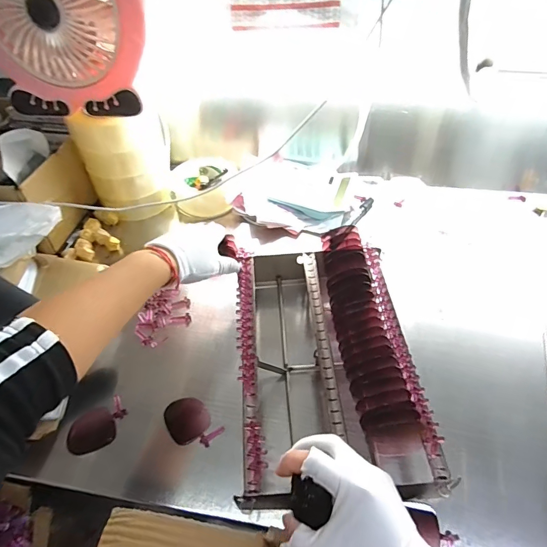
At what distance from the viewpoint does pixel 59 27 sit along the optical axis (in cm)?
50.6

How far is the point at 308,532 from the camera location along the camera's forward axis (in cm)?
29.2

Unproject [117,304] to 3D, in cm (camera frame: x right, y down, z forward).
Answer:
(-13.9, 2.7, 34.1)

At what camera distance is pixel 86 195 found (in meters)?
0.694

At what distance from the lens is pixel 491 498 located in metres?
0.388

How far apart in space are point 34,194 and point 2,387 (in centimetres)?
42.3

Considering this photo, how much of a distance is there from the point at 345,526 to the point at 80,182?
25.47 inches

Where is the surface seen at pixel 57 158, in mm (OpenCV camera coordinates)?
(-340, -181, 606)

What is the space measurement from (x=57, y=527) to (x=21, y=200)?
1.458 feet

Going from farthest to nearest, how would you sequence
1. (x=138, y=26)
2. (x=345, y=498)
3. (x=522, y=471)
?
1. (x=138, y=26)
2. (x=522, y=471)
3. (x=345, y=498)

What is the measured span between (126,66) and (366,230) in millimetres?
441

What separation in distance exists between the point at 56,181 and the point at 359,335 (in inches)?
20.57

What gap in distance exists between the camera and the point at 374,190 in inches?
28.79

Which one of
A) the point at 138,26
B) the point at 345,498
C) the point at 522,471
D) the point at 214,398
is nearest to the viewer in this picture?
the point at 345,498

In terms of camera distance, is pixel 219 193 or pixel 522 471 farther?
pixel 219 193

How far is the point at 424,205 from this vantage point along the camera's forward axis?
71.3 centimetres

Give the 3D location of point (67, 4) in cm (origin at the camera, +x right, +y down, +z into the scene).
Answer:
(-26.5, -34.6, 50.0)

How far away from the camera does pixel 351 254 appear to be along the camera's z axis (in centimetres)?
50.2

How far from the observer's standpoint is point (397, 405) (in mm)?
365

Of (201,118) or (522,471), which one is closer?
(522,471)

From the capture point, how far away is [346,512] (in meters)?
0.291

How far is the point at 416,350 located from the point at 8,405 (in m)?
0.440
